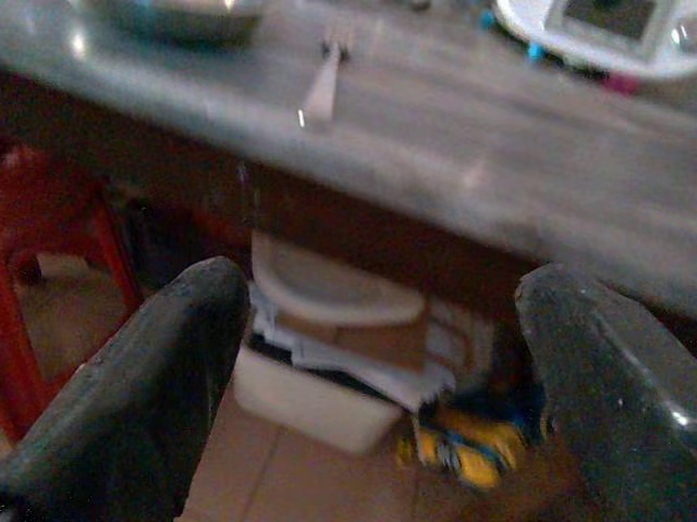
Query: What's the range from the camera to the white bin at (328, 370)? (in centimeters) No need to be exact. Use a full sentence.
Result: From the viewpoint of this photo, the white bin at (328, 370) is 74cm away.
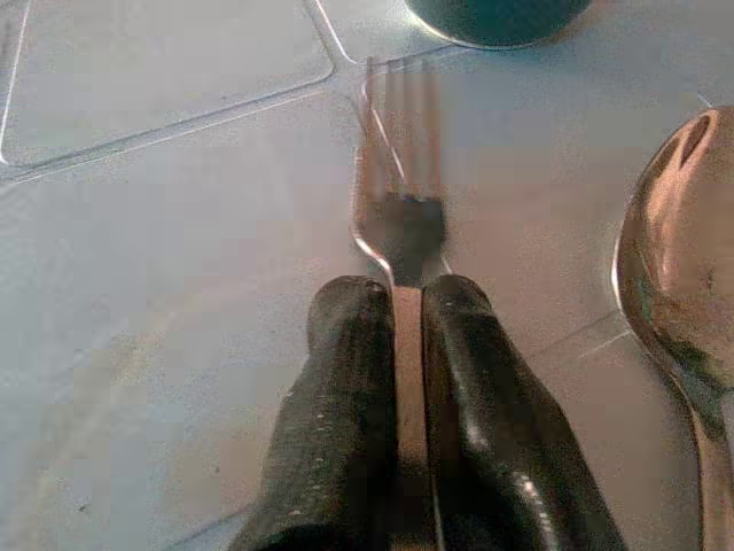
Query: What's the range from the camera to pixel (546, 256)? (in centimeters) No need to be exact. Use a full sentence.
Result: From the viewpoint of this photo, pixel (546, 256) is 12cm away.
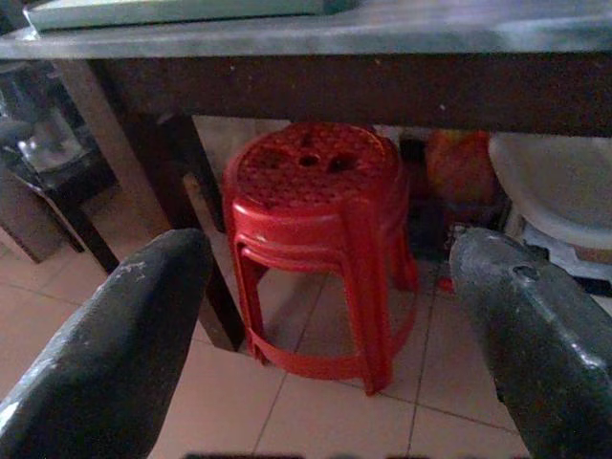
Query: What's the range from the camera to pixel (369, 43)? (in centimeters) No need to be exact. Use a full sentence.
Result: From the viewpoint of this photo, pixel (369, 43) is 34cm away.
